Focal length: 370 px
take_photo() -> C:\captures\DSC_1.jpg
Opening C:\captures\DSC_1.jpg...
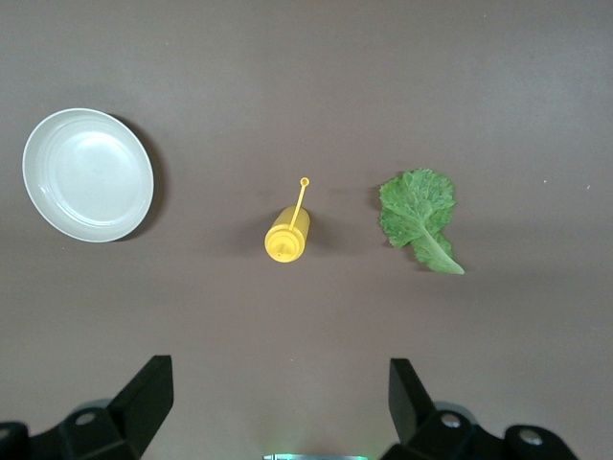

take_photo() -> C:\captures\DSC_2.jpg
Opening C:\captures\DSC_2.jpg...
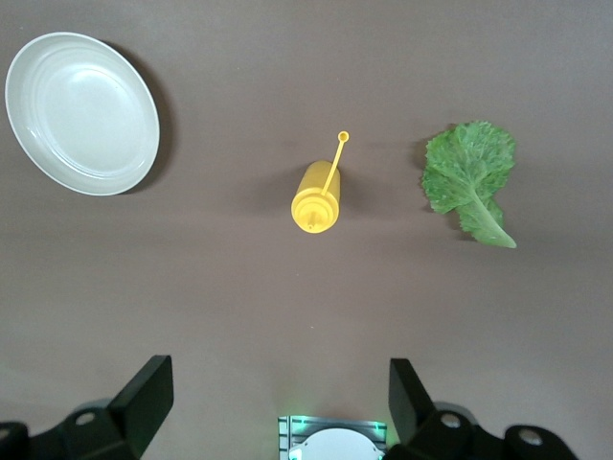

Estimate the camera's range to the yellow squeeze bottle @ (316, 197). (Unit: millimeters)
353 millimetres
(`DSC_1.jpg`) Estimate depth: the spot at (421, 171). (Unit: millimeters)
546 millimetres
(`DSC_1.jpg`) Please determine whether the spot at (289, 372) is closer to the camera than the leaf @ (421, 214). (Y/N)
N
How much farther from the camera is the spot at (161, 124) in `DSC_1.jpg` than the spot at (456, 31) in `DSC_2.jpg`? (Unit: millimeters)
129 millimetres
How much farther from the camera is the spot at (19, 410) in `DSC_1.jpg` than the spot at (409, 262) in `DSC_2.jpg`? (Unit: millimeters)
144 millimetres
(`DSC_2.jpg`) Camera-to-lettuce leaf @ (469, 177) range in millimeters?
457 millimetres
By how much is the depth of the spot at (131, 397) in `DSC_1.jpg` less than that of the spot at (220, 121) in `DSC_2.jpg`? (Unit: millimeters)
361 millimetres
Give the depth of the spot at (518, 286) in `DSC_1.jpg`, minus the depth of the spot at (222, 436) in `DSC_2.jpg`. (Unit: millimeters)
-117 millimetres
